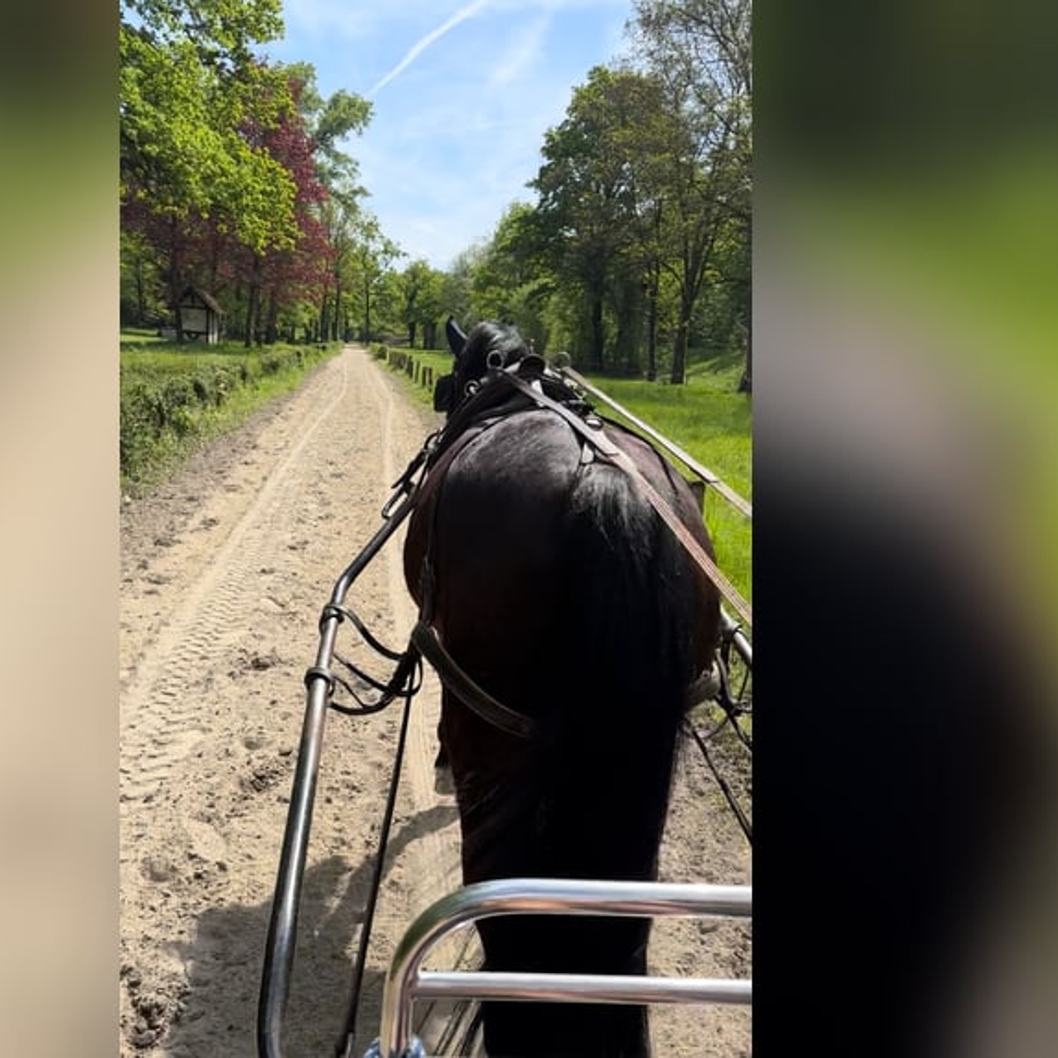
Depth of the metal tube seen at (581, 988) from the viewer in meters? -> 1.24 m
